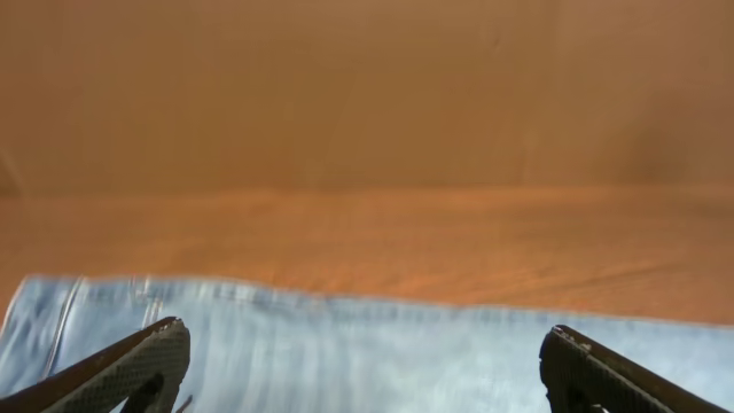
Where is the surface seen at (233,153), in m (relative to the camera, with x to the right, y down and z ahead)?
(-0.211, -0.085, 0.579)

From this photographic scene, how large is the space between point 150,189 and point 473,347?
1.749ft

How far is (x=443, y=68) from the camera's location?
0.564m

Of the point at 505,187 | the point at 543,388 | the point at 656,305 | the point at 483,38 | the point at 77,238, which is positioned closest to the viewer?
the point at 543,388

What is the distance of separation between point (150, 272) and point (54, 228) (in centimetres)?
19.6

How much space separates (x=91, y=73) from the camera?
499 millimetres

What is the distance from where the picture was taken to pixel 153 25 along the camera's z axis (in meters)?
0.483

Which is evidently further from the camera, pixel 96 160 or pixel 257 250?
pixel 96 160

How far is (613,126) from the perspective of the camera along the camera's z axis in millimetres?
651

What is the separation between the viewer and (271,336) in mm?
332

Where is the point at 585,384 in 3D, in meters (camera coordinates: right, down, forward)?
(0.046, 0.037, 0.078)

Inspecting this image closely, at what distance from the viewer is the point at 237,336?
330 mm

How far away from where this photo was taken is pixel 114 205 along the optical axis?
552mm

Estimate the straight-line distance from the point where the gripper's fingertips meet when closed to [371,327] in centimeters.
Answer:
26.4

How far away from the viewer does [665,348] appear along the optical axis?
1.109ft

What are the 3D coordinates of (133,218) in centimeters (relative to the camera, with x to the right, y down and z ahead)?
(-33.0, 1.5, 51.8)

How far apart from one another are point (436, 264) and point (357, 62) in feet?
1.022

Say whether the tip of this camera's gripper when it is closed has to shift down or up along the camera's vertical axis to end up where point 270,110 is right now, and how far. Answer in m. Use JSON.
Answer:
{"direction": "up", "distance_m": 0.179}

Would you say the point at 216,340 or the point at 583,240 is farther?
the point at 583,240

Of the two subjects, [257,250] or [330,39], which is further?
[330,39]

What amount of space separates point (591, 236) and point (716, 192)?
378 mm

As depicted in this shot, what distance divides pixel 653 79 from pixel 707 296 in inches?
15.58

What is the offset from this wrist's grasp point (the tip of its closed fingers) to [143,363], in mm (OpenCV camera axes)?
(-46, -2, -19)

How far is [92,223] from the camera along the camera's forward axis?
19.86 inches

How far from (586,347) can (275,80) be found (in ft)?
1.765

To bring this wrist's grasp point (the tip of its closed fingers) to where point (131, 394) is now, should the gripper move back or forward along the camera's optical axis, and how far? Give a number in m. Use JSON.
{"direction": "back", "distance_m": 0.021}

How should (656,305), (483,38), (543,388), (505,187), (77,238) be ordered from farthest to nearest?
(505,187) > (483,38) > (77,238) > (656,305) > (543,388)
